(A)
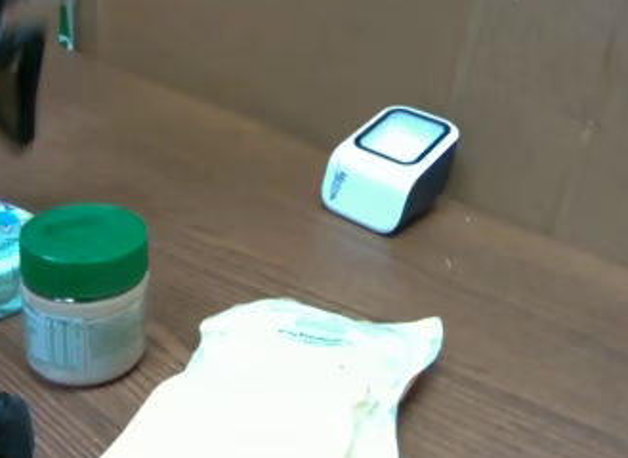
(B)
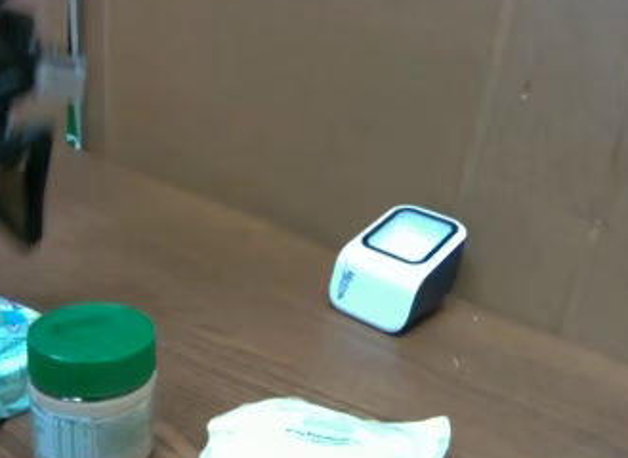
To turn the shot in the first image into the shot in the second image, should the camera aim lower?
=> No.
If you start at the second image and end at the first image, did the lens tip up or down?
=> Down.
